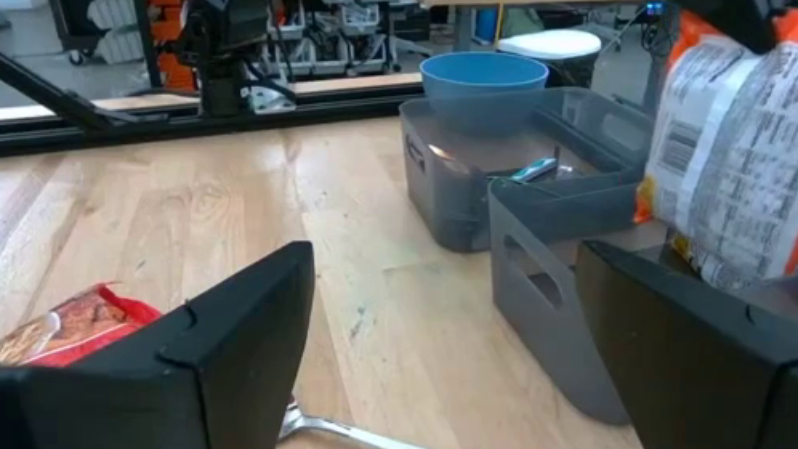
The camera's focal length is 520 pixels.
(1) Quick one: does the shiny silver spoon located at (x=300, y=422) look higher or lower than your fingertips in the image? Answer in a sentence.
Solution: In the image, the shiny silver spoon located at (x=300, y=422) appears lower than the fingertips.
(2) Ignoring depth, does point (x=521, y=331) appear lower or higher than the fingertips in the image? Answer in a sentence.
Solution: Point (x=521, y=331) is lower in the image.
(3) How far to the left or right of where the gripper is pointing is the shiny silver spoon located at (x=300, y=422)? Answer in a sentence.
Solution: Lining my fingers up with the shiny silver spoon located at (x=300, y=422) takes a sideways move of 2.3 in to the left.
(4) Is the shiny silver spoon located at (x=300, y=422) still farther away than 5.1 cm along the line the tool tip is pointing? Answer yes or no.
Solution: Yes
